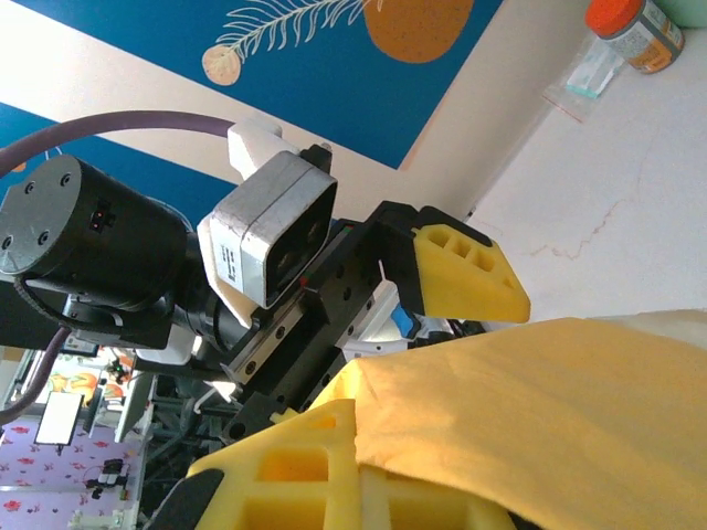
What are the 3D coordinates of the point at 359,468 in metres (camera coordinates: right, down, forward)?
(0.001, 0.030, 0.064)

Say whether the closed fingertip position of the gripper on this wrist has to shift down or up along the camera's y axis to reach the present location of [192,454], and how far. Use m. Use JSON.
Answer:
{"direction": "down", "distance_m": 1.363}

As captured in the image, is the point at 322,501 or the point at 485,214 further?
the point at 485,214

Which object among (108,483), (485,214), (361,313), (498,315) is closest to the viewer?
(498,315)

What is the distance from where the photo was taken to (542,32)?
24.51 inches

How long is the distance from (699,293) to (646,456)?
45.4 cm

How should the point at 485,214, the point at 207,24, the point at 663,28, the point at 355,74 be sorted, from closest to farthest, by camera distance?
the point at 663,28 → the point at 207,24 → the point at 355,74 → the point at 485,214

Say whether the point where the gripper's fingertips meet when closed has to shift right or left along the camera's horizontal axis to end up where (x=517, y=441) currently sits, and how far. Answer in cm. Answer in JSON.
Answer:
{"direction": "right", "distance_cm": 2.4}

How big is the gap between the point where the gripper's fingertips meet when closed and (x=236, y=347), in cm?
10.2

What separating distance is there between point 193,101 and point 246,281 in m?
0.523

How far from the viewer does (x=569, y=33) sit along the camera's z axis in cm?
63.2

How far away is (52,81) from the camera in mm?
532

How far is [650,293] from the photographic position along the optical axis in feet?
1.475

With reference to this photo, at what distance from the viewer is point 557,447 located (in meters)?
0.065

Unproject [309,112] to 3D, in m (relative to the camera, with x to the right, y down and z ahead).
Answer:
(-0.059, -0.219, 0.621)

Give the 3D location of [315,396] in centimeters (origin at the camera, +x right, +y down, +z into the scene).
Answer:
(-1.7, 6.3, 20.9)

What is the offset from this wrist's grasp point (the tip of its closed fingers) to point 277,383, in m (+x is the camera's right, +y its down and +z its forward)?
(-0.033, 0.017, 0.093)

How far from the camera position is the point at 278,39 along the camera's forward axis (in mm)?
556

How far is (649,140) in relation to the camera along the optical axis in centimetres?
49.4

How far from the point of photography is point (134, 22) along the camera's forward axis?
512mm

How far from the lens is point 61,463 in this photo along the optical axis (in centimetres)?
295.0

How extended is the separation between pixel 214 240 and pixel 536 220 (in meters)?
0.559

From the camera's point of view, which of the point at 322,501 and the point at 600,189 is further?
the point at 600,189

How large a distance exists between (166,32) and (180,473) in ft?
10.879

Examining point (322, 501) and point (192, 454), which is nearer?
point (322, 501)

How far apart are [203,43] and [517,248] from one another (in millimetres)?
502

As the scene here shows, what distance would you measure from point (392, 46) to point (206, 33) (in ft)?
0.798
